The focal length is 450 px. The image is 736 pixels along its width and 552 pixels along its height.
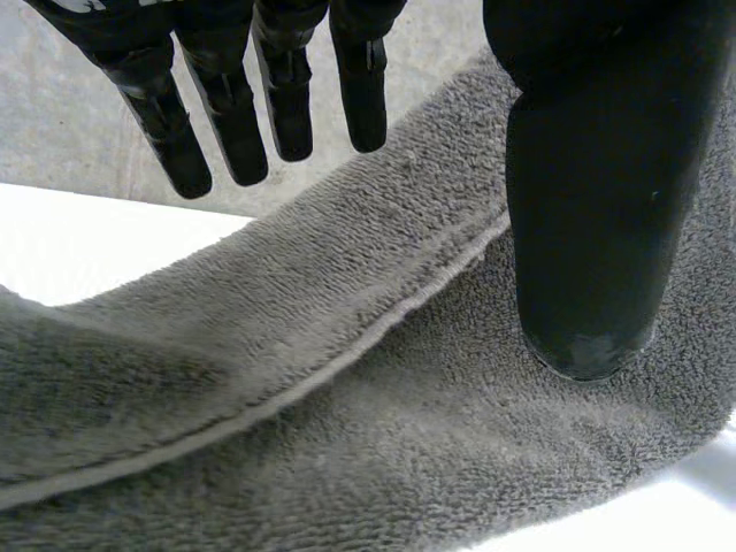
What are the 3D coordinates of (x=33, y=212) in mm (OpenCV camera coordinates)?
(-361, -73, 482)

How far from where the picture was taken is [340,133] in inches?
29.80

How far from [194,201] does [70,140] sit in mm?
169

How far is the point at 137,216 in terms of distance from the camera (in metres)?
0.565

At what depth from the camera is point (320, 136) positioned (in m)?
0.742

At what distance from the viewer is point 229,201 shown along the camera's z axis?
27.68 inches

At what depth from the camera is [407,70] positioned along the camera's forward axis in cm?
78.1

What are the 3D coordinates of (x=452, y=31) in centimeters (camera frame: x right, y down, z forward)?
(14.8, -44.2, 79.8)

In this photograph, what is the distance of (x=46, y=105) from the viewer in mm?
556

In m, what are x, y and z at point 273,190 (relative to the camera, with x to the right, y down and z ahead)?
(-0.156, -0.145, 0.731)

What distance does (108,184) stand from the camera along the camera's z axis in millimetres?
616

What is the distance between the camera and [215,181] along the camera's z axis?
681mm

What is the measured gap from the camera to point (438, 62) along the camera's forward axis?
2.638ft
